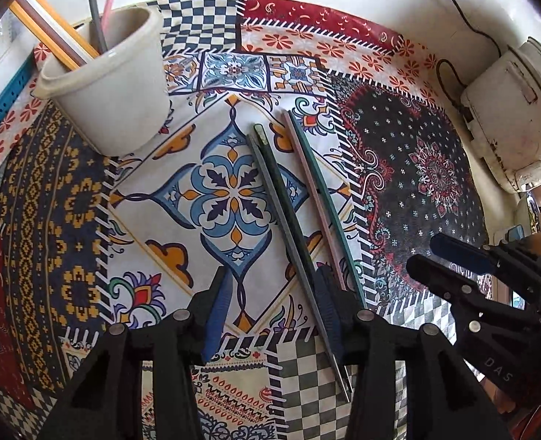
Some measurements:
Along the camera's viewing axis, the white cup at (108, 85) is 84 millimetres out.
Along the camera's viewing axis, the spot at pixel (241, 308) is 145 millimetres out.
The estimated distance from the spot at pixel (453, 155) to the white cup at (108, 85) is 396 millimetres.
